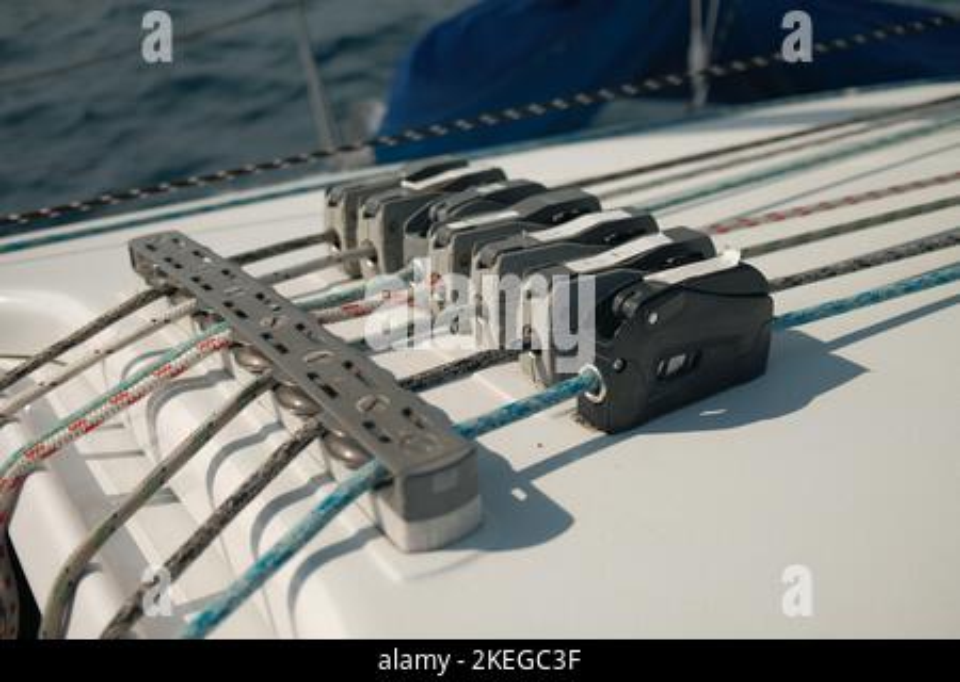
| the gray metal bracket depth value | 942 millimetres. |
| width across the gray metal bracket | 49 millimetres. |
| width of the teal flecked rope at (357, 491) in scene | 11 millimetres. |
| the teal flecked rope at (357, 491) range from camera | 870 millimetres. |
